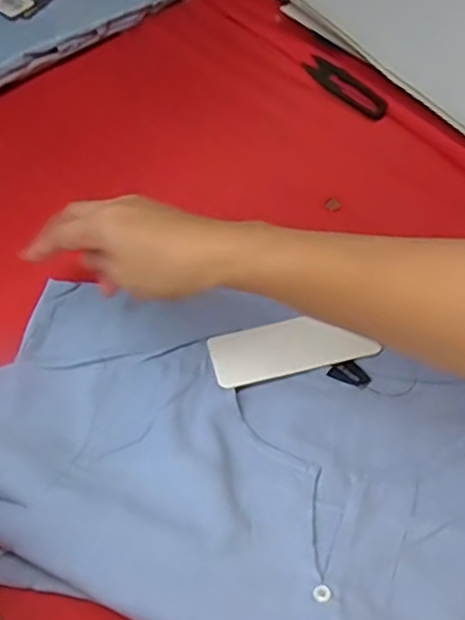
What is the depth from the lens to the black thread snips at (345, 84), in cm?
59.1
